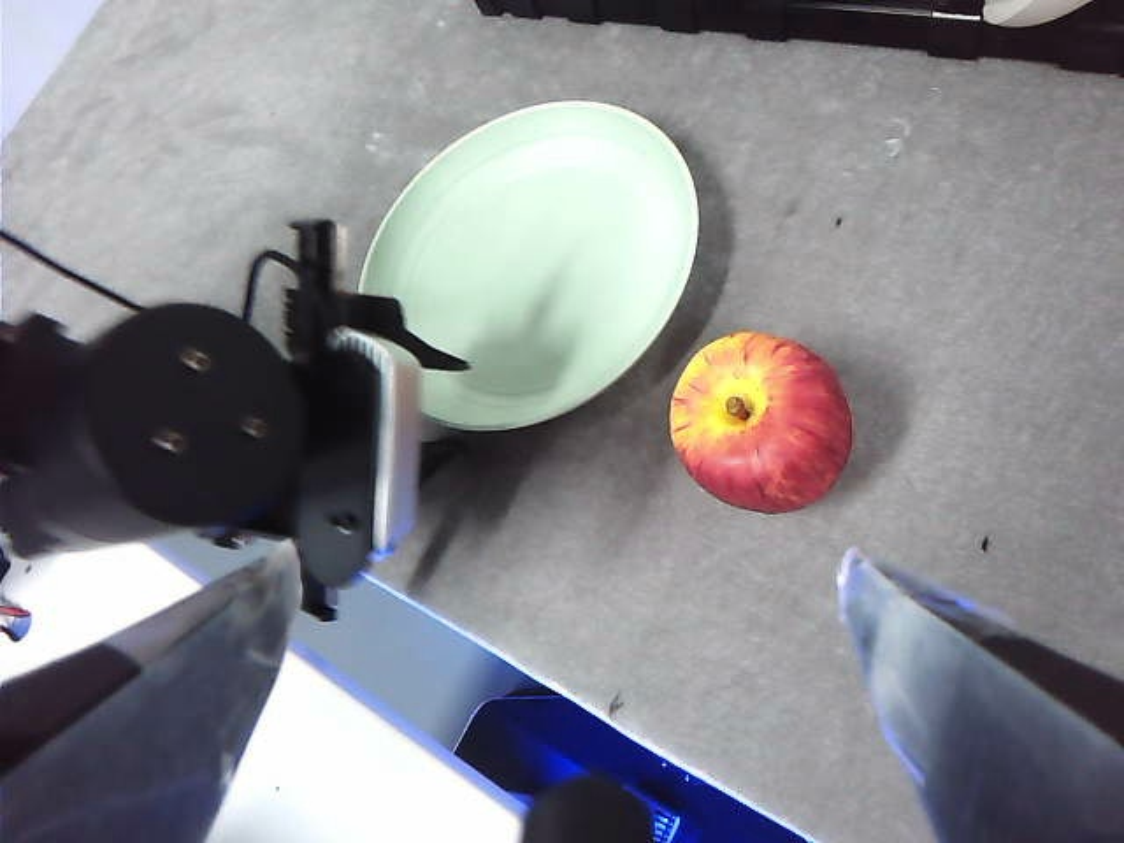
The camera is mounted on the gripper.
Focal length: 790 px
Width of the apple near x=759, y=404 please. Report lengths in centimetres.

7.0 centimetres

What's the camera depth reading for the apple near x=759, y=404 in centimetres?

30.0 centimetres

